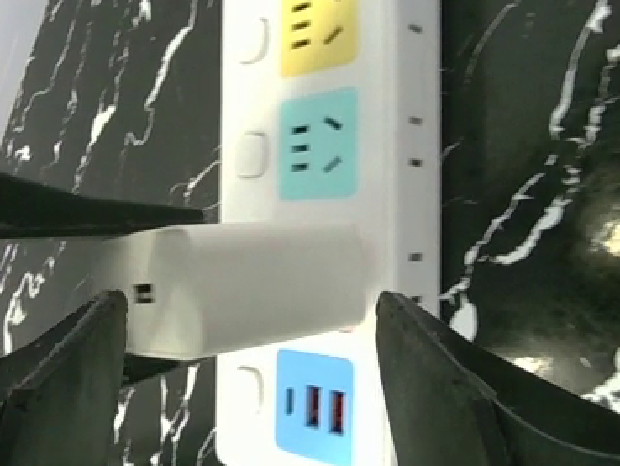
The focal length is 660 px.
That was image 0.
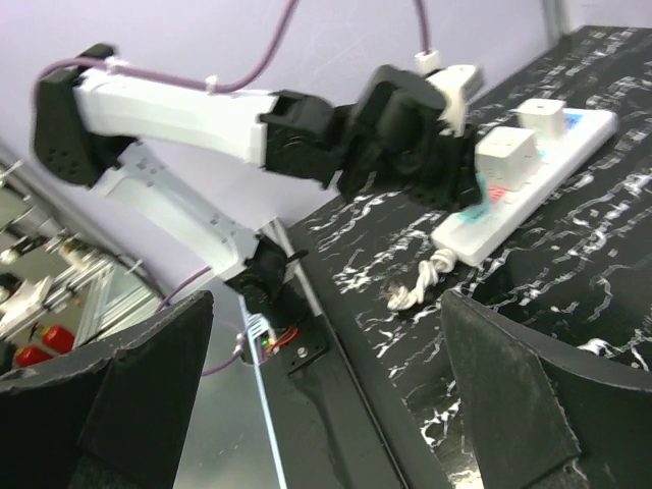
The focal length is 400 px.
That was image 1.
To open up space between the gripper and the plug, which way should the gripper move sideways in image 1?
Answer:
left
